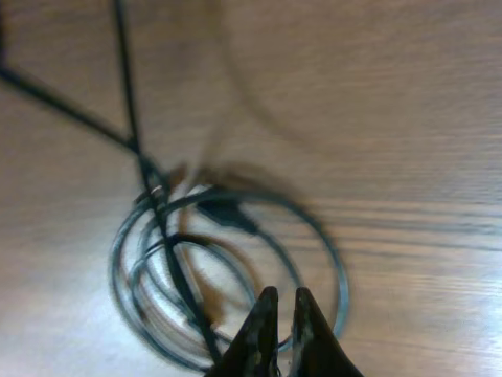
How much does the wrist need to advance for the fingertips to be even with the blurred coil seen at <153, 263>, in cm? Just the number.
14.9
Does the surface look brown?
Yes, it does.
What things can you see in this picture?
A dark coiled cable, a brown wood-like surface and dark gripper tips.
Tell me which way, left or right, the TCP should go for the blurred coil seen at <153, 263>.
left
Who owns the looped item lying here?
The photo can't show who owns it.
